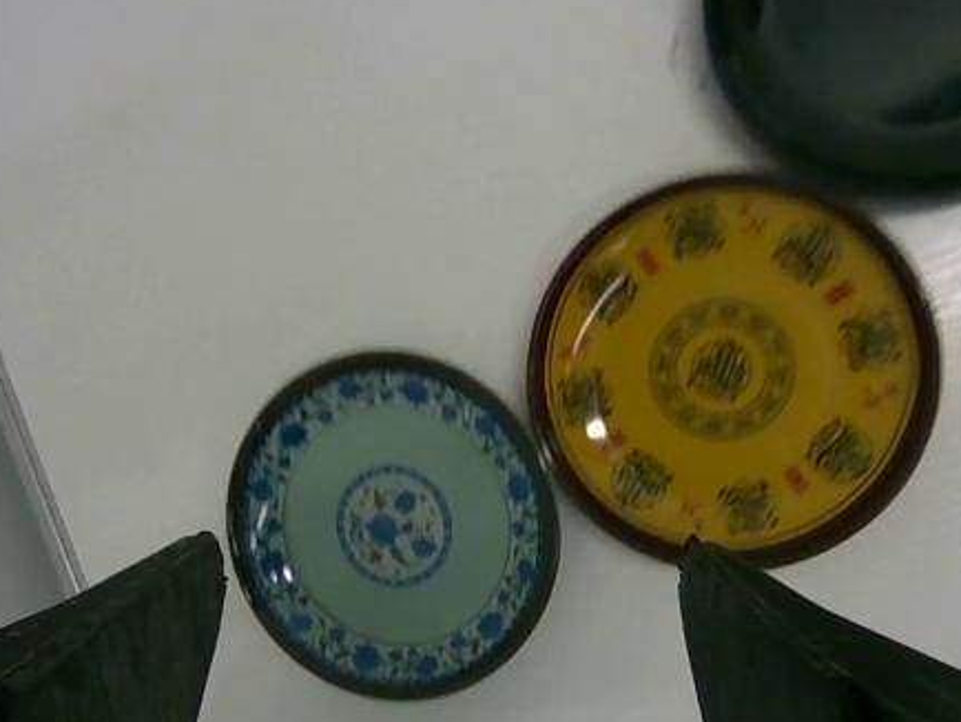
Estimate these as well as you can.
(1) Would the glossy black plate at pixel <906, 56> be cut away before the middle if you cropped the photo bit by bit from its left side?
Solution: no
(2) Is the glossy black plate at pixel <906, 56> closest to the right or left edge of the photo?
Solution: right
